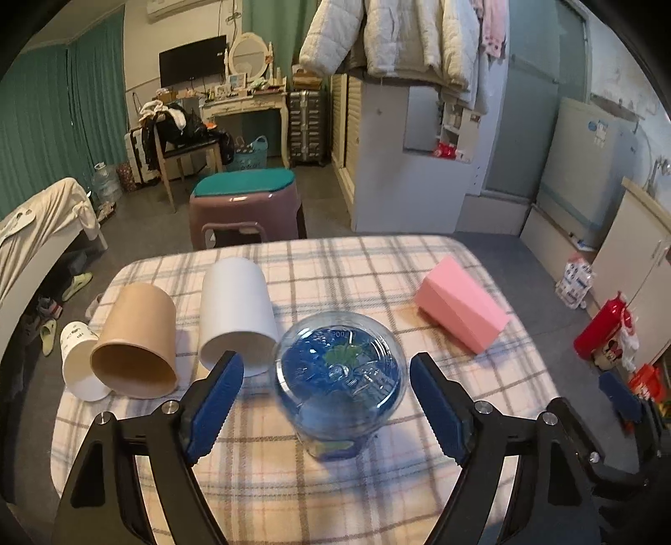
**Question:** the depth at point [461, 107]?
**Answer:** 39 in

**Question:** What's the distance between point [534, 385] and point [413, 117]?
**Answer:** 61 in

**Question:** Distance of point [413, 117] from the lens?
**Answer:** 49 in

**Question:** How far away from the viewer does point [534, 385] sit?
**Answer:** 8 in

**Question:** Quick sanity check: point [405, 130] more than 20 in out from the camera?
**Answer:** yes

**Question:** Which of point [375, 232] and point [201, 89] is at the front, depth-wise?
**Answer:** point [375, 232]

